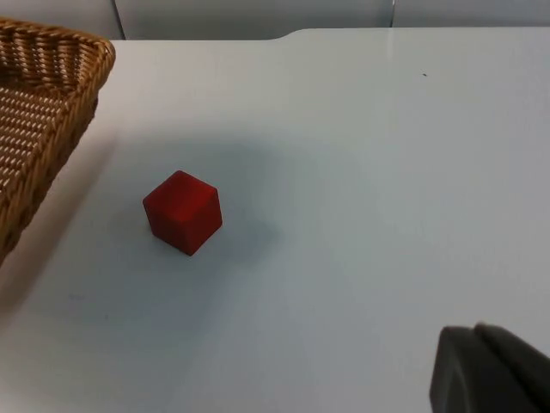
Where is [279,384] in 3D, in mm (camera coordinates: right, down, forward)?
(4, 127, 409)

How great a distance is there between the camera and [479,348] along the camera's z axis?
10.6cm

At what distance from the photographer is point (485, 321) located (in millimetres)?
440

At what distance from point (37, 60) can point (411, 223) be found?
410mm

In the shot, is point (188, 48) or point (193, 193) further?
point (188, 48)

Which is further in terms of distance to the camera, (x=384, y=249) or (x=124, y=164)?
(x=124, y=164)

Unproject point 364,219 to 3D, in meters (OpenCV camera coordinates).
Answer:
(0.090, -0.002, 0.518)

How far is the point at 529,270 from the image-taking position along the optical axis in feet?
1.55

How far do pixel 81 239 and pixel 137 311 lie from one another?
0.350 ft

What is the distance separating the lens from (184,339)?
438 mm

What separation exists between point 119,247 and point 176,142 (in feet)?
0.52

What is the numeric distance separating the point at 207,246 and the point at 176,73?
30.2 cm

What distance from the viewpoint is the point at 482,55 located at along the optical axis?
701mm

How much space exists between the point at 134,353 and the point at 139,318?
0.105 feet

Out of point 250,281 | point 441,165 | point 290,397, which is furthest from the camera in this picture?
point 441,165

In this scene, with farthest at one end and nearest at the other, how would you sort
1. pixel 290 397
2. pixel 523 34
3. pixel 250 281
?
pixel 523 34
pixel 250 281
pixel 290 397

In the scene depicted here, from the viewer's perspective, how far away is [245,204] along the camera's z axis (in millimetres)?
537

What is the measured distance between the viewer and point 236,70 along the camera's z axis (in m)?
0.70

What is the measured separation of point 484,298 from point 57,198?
42.8 cm

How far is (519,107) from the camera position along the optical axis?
627mm

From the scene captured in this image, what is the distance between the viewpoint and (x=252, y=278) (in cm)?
47.6

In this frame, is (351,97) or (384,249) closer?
(384,249)

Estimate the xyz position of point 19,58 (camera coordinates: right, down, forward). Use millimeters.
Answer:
(-260, -167, 541)
